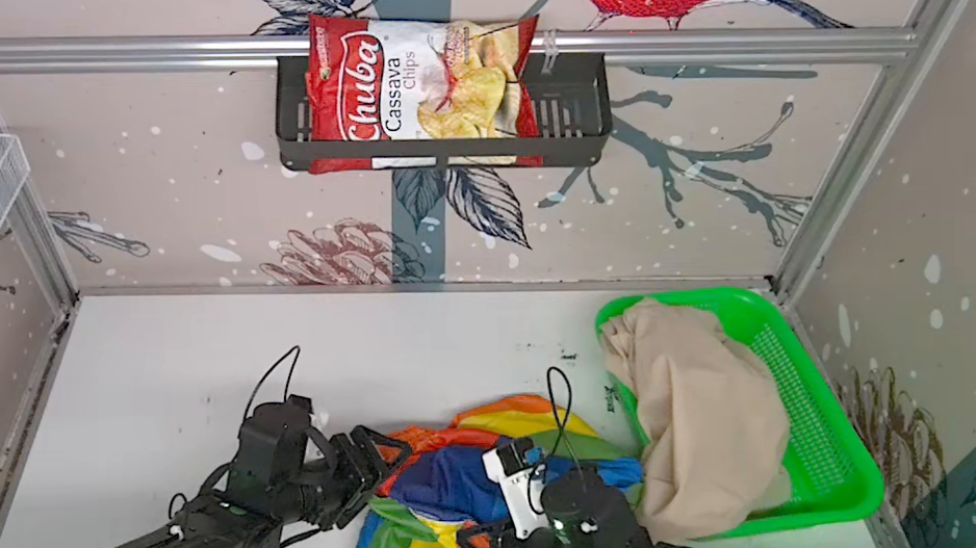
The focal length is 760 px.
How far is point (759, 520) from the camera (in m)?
0.869
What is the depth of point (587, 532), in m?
0.619
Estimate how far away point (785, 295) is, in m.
1.288
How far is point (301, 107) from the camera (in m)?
0.974
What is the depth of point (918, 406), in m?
0.976
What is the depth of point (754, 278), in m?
1.302
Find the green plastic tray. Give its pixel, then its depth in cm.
(829, 475), 96.4 cm
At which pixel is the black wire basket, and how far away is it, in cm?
(569, 97), 98.0 cm
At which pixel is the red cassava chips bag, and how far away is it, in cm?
(411, 103), 91.1 cm
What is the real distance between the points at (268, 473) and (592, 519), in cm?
28.9
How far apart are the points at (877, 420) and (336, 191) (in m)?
0.846
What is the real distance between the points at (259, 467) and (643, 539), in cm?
34.6
